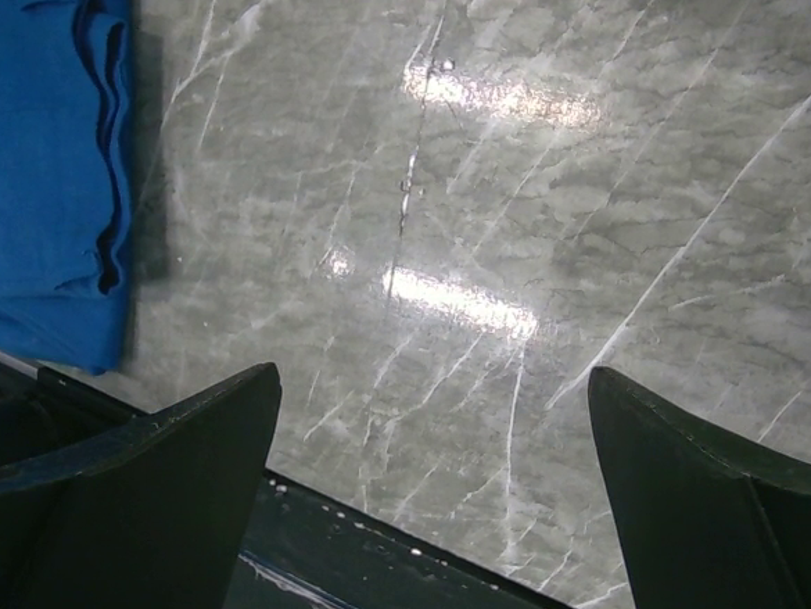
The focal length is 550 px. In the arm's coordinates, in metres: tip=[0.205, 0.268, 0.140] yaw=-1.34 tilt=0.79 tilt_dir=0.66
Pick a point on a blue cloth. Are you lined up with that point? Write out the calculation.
Blue cloth: pixel (65, 35)
Going straight down, the gripper lands at: (545, 305)
Error right in the picture ≈ -0.265 m
Error up in the picture ≈ 0.143 m
Picture right, in the arm's axes = (cos(yaw), sin(yaw)) = (cos(-1.34), sin(-1.34)) = (0.229, -0.973)
Picture up, in the arm's axes = (-sin(yaw), cos(yaw)) = (0.973, 0.229)
Move = error right · picture right + error up · picture up = -0.265 · (0.229, -0.973) + 0.143 · (0.973, 0.229) = (0.078, 0.291) m
Target = tip + move = (0.205, 0.268) + (0.078, 0.291) = (0.283, 0.559) m
Distance to move = √(0.078² + 0.291²) = 0.301 m
Lined up (within 0.02 m)? 0.301 ≥ 0.02, so no
